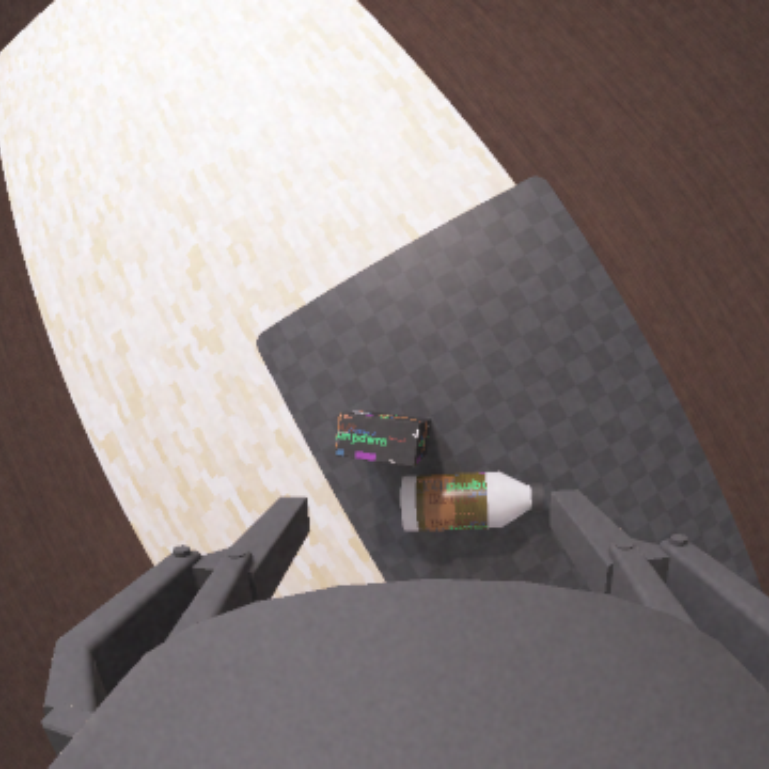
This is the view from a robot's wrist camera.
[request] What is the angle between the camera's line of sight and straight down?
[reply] around 10 deg
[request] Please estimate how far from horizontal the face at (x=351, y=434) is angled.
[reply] around 0 deg
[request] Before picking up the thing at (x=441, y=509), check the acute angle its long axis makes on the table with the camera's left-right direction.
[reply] around 3 deg
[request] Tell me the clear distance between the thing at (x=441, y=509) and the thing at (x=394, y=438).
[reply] around 2.1 centimeters
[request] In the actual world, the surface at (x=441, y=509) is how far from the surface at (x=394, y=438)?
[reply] around 11.0 centimeters
